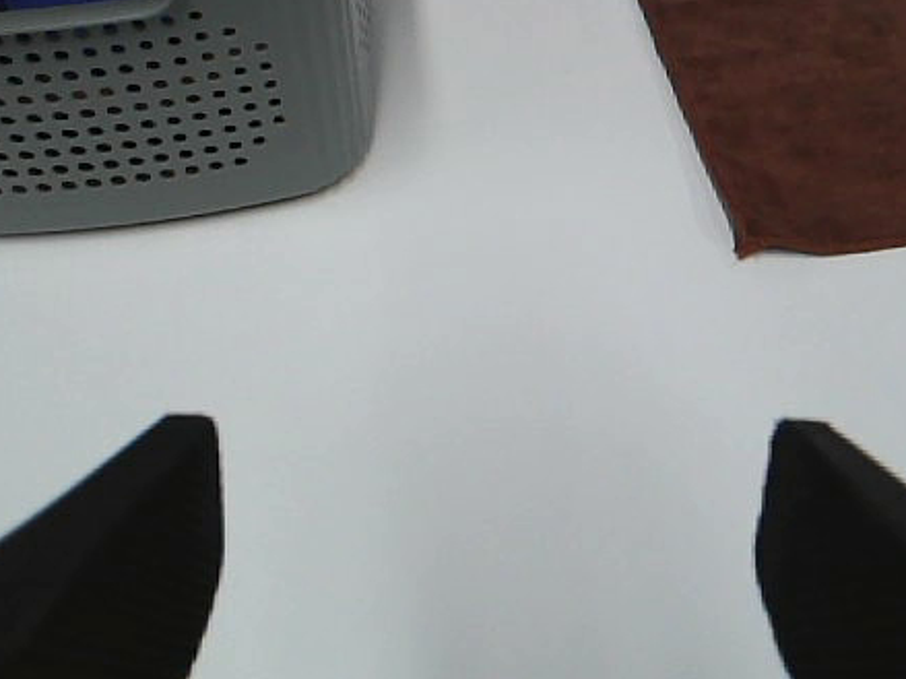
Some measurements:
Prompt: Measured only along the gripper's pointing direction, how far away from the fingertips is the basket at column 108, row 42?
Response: The approach depth from the fingertips to the basket at column 108, row 42 is about 27.8 cm.

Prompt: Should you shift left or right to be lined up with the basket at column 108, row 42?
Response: To reach the basket at column 108, row 42, the hand has to go left.

